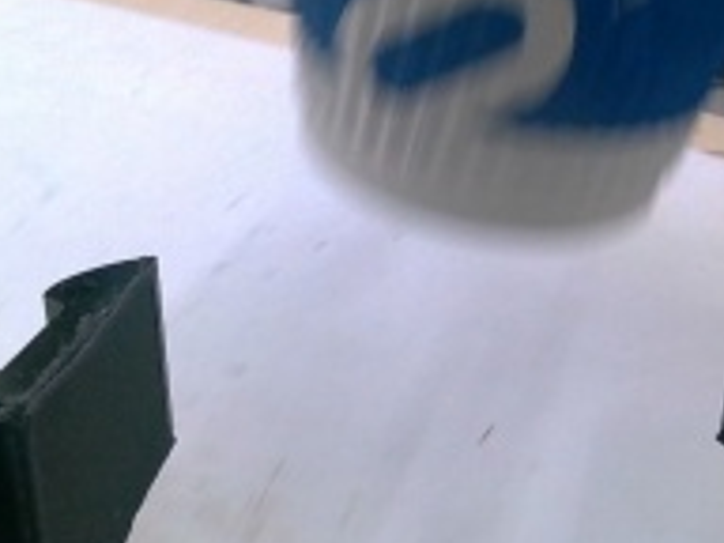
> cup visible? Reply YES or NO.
YES
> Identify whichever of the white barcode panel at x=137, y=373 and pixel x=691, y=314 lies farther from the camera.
no white barcode panel visible
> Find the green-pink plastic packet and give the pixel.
not in the image
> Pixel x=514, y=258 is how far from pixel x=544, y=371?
approx. 7.0 centimeters
